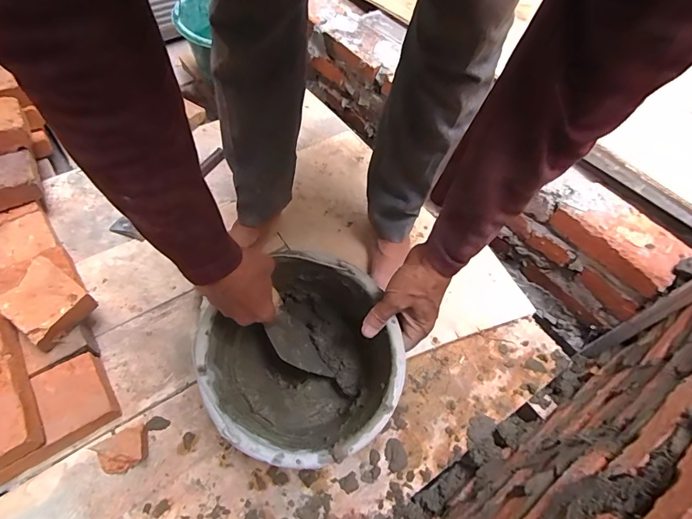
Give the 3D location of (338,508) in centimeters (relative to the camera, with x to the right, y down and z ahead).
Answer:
(-1.3, 34.2, 55.5)

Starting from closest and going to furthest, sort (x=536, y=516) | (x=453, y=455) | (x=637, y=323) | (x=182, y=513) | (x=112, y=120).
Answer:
(x=112, y=120) → (x=536, y=516) → (x=182, y=513) → (x=453, y=455) → (x=637, y=323)

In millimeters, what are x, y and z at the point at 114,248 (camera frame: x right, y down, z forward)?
(-428, -21, 695)

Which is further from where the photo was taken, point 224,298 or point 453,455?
point 453,455

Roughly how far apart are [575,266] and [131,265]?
790 millimetres

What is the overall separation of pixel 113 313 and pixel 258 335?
10.38 inches

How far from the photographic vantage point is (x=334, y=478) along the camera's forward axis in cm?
57.0

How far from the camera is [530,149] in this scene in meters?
0.316

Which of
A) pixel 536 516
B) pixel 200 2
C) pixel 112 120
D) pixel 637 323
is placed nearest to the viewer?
pixel 112 120

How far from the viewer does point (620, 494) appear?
0.996 ft

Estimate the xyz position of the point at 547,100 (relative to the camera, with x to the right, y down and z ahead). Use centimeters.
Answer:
(13.4, -10.7, 28.8)

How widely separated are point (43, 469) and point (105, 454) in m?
0.099

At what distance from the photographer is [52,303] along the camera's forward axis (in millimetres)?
522

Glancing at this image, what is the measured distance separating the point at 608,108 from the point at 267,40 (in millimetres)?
351

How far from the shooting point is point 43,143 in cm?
77.1

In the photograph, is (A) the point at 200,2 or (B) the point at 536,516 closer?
(B) the point at 536,516

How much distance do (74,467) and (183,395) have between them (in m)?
0.164

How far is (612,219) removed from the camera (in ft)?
2.365

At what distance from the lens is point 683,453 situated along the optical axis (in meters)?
0.291

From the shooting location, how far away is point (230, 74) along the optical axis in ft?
1.560

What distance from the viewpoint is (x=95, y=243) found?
0.696 metres

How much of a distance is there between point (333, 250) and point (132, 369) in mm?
411

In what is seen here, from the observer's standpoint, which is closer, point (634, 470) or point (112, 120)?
point (112, 120)
